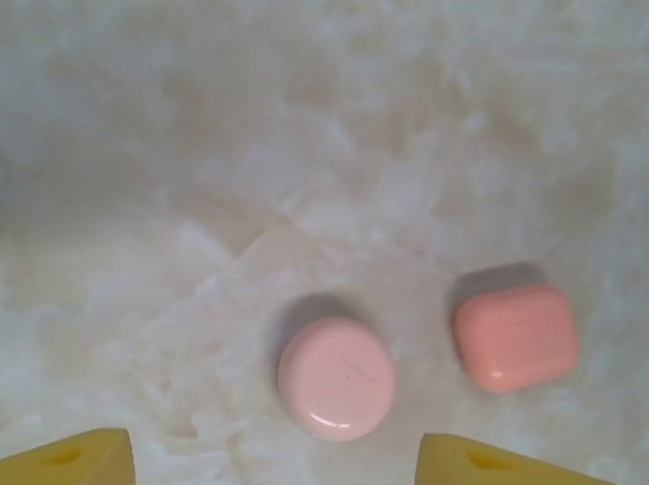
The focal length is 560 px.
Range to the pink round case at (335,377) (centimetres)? 22.1 centimetres
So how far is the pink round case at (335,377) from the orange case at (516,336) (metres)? 0.089 metres
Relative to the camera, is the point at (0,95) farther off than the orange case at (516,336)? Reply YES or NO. NO
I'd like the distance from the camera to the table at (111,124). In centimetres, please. 22.9 centimetres
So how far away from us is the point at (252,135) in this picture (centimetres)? 25.3 centimetres
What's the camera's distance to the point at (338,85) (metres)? 0.276 metres
